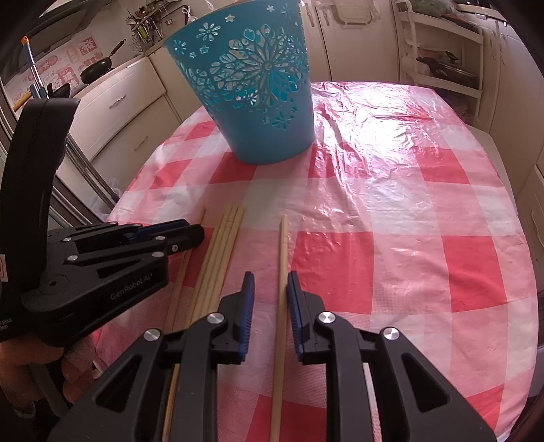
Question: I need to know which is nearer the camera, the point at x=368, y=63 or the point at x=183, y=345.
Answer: The point at x=183, y=345.

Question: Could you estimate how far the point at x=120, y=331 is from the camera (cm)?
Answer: Approx. 13.5 centimeters.

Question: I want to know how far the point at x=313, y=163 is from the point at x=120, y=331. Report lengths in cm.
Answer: Approx. 24.5 centimeters.

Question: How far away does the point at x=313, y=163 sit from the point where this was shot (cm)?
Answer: Approx. 19.4 centimeters.

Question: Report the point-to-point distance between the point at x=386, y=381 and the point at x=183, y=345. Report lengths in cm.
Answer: Approx. 7.5 centimeters.

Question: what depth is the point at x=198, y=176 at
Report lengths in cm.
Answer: Approx. 23.6 centimeters.

